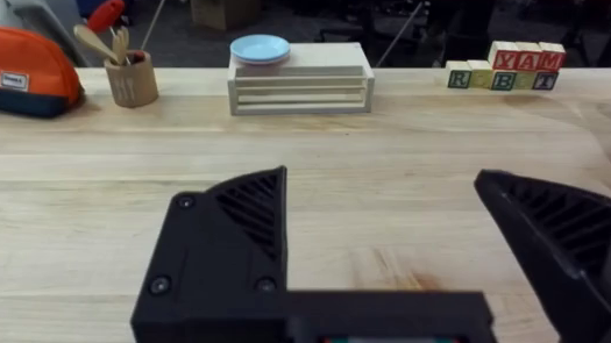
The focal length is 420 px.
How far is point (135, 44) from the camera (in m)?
3.128
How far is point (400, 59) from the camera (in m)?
2.786
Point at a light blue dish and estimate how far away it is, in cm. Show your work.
Location: (257, 48)
Edge pixels: (231, 48), (289, 48)
Apparent span = 289 − 231 = 58 px
True span ≈ 7.8 cm
Depth = focal length × true span ÷ apparent span = 420 × 7.8 ÷ 58 = 56.5 cm
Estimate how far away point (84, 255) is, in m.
0.367
